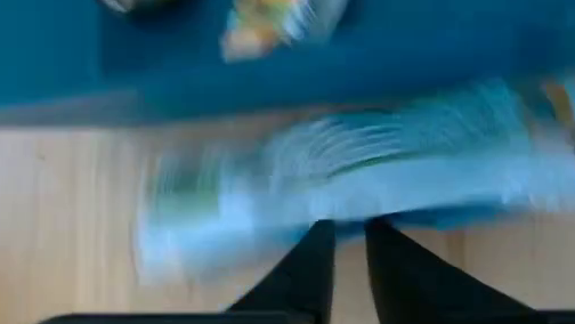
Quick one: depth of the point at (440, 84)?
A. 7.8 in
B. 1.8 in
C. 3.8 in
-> C.
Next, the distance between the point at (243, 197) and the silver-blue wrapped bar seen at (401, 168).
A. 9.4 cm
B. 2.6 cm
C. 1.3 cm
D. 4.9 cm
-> D.
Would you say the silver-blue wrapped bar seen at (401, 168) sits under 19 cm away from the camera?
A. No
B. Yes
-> B.
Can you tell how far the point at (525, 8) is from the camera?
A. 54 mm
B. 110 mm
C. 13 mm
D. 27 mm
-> B.
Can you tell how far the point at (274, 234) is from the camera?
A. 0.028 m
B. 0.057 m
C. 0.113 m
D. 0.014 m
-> C.
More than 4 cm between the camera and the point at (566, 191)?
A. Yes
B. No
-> A.
